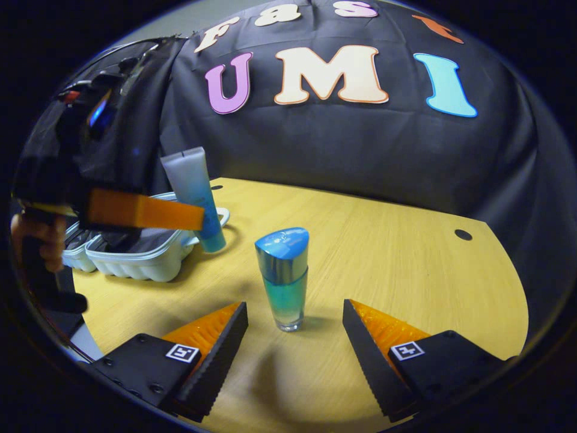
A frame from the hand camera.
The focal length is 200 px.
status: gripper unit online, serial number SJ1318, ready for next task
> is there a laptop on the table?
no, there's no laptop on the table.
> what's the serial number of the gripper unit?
the gripper unit's serial number is SJ1318.
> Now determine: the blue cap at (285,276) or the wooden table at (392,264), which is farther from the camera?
The wooden table.
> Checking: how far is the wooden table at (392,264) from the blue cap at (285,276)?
0.242 meters.
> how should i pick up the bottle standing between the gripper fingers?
close the fingers gently around its middle and lift it straight up so it doesn't tip over.
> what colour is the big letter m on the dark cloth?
cream with an orange edge
